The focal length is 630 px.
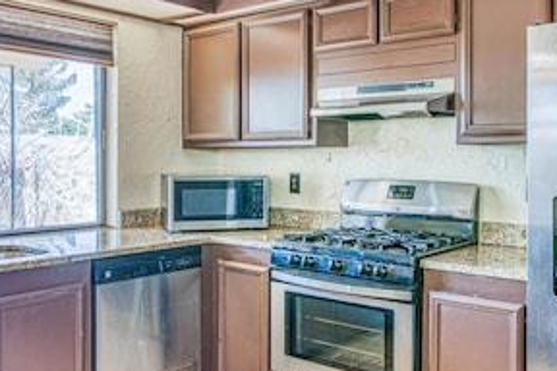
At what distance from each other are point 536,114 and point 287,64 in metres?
1.57

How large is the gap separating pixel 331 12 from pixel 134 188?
60.6 inches

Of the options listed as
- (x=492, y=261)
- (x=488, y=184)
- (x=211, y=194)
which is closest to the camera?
(x=492, y=261)

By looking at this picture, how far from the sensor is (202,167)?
13.6ft

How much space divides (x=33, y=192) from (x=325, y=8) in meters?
1.82

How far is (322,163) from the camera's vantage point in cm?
364

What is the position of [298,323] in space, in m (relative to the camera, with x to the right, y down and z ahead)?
(0.10, 0.65, 2.99)

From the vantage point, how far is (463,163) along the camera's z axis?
3079mm

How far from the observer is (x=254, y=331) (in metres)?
3.22

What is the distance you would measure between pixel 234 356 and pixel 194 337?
233 millimetres

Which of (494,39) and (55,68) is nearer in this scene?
(494,39)

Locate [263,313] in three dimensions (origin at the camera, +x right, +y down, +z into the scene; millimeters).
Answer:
(-68, 636, 3175)

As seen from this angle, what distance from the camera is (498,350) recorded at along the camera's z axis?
7.78 ft

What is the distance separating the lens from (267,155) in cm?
391

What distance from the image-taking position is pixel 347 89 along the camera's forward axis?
3128 mm

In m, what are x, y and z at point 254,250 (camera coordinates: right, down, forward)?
(-0.12, 0.32, 3.20)

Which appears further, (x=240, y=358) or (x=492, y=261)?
(x=240, y=358)

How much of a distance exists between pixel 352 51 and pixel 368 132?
50cm

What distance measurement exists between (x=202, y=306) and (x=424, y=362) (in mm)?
1268

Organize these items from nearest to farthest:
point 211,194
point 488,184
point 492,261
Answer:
point 492,261 < point 488,184 < point 211,194

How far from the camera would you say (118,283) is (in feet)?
9.78

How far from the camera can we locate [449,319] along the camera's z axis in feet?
8.20

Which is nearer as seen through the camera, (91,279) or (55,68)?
(91,279)
